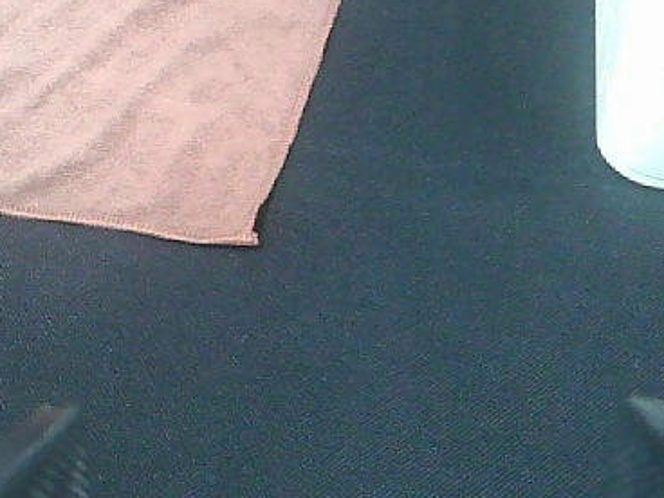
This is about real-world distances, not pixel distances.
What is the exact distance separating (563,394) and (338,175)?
0.548 ft

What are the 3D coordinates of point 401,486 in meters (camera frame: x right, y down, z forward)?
(0.029, 0.098, 0.375)

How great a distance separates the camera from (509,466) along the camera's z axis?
0.381 metres

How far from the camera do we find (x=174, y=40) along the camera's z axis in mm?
556

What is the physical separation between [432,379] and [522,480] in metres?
0.059

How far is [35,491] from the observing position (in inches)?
3.94

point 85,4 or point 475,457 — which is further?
point 85,4

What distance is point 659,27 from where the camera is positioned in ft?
1.297

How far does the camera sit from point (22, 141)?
50.1cm

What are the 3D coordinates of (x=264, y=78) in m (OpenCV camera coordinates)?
(-0.040, -0.102, 0.536)

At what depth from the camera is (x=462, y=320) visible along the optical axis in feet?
1.402

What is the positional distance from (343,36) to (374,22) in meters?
0.024

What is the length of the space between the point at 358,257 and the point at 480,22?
20.6cm

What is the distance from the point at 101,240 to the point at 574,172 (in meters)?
0.253

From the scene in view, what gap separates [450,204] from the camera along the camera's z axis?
0.474 metres

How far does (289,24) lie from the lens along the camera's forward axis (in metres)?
0.567

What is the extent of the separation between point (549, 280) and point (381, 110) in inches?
5.70

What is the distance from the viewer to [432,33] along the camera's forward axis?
1.848 ft

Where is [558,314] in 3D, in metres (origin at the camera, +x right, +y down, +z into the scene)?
(0.108, 0.031, 0.430)

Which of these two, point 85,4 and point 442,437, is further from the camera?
point 85,4

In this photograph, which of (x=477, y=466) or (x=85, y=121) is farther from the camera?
(x=85, y=121)
